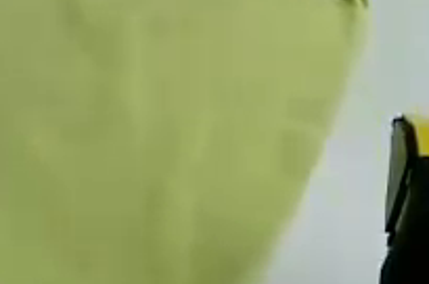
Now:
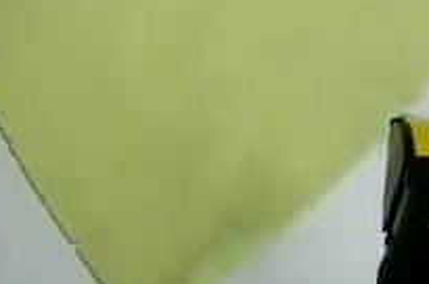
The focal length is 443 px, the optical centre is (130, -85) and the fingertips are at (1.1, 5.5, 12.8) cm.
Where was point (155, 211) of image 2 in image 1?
out of view
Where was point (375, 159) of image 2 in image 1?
[336, 177]
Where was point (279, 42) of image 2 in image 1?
[188, 111]
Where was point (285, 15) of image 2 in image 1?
[186, 84]
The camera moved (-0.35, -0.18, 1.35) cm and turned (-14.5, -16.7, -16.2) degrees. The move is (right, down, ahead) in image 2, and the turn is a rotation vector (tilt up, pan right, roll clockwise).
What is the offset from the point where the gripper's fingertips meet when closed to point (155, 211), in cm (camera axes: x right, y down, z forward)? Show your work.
In image 1: out of view, so can't triangulate
Estimated depth ≈ 14.2 cm
Right of the camera ≈ 0.9 cm
Down from the camera ≈ 11.3 cm
Offset = (right, down, depth) - fingertips = (0.9, 11.3, 14.2) - (1.1, 5.5, 12.8) = (-0.2, 5.8, 1.4) cm
If I closed now, would that point be between the fingertips? no
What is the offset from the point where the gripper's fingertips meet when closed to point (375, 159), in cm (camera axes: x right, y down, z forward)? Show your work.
In image 1: (336, 177)
Lens distortion: too large to triangulate
Estimated depth ≈ 14.5 cm
Right of the camera ≈ 10.3 cm
Down from the camera ≈ 10.3 cm
Offset = (right, down, depth) - fingertips = (10.3, 10.3, 14.5) - (1.1, 5.5, 12.8) = (9.2, 4.8, 1.7) cm
If I closed now, would that point be between the fingertips? no
